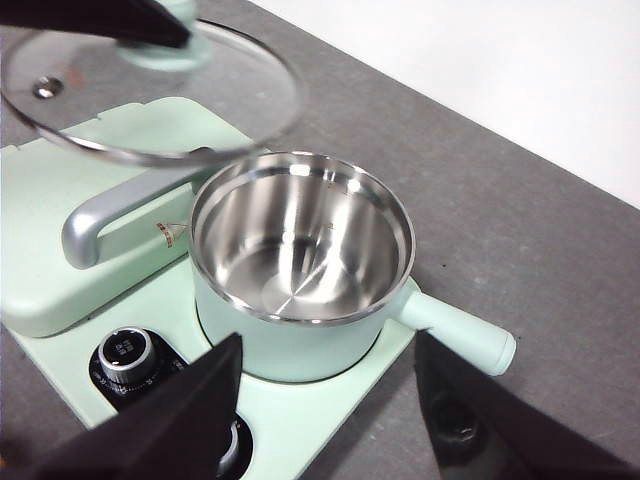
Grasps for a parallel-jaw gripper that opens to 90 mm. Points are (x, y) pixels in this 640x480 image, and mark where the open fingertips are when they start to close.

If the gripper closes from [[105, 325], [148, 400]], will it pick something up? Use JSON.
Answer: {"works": true}

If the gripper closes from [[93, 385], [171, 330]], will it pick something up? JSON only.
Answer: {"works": false, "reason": "blocked"}

